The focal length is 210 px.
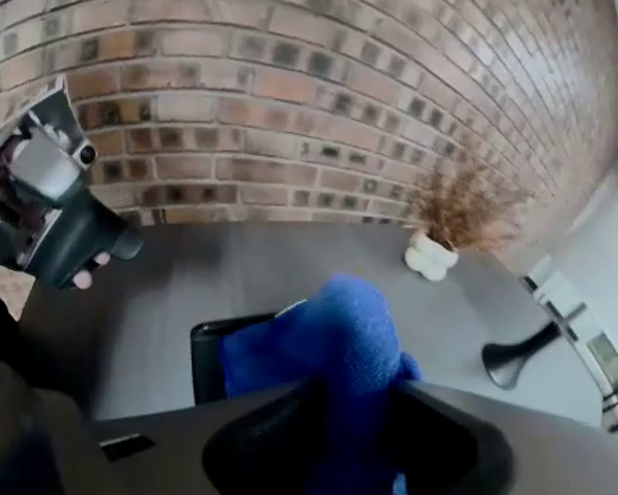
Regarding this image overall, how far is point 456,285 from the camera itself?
0.397 m

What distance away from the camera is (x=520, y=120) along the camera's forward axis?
1.595 feet

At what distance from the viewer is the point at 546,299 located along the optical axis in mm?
1655

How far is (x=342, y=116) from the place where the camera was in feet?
1.438

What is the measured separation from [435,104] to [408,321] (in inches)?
21.82

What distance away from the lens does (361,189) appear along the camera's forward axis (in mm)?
581

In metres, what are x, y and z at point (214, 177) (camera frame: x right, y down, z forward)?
(-0.214, -0.159, 0.463)

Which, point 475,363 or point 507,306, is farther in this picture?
point 507,306

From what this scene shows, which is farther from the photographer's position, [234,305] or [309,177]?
[309,177]

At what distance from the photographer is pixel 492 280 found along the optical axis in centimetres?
45.7

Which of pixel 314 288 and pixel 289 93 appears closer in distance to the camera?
pixel 314 288

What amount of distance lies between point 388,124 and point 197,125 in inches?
16.68

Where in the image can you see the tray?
(203, 348)

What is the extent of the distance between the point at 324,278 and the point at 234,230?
189mm

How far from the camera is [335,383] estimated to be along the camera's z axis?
0.086 m

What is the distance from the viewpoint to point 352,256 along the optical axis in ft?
1.309

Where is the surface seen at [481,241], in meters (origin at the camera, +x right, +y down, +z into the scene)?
(0.293, -0.020, 0.286)

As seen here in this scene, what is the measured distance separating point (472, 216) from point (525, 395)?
352 mm

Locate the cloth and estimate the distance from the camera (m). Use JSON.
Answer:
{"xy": [349, 341], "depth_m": 0.092}
